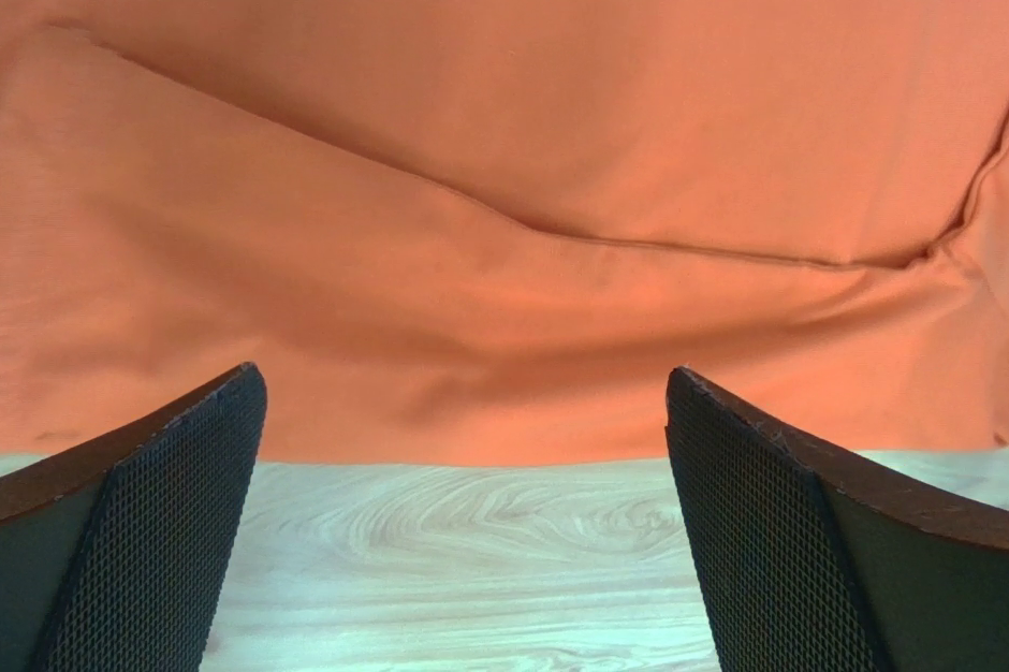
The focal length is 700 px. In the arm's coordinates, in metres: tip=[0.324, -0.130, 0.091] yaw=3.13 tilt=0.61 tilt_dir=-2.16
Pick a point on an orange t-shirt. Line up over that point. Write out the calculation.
Orange t-shirt: at (496, 142)
Going straight down, the gripper lands at: (372, 261)
Offset right in the picture: about 0.042 m
Offset up in the picture: about 0.036 m
Picture right, in the arm's axes = (cos(yaw), sin(yaw)) = (cos(3.13), sin(3.13)) = (-1.000, 0.012)
Picture up, in the arm's axes = (-sin(yaw), cos(yaw)) = (-0.012, -1.000)
Move = offset right * picture right + offset up * picture up = 0.042 * (-1.000, 0.012) + 0.036 * (-0.012, -1.000) = (-0.042, -0.035) m
Goal = tip + move = (0.324, -0.130) + (-0.042, -0.035) = (0.282, -0.165) m
Distance to move = sqrt((-0.042)^2 + (-0.035)^2) = 0.055 m
Lined up to begin with (within 0.02 m)? 0.055 >= 0.02, so no
